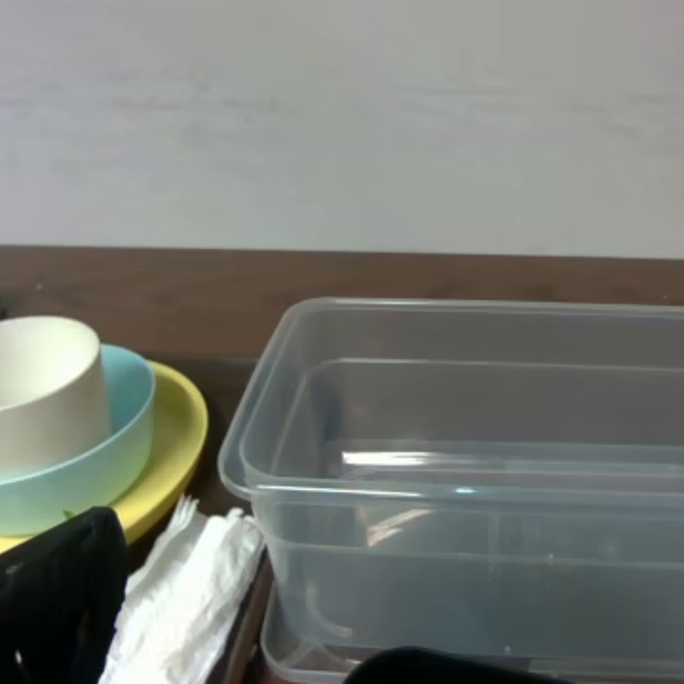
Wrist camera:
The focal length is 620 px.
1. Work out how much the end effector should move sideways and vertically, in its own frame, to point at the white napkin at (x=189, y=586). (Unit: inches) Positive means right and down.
(-3.8, 5.0)
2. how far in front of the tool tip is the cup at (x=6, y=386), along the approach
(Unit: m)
0.211
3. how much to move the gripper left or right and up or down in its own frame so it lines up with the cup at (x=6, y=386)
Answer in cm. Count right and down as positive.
(-22.2, 8.6)
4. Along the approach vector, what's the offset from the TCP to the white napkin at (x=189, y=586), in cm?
11.6
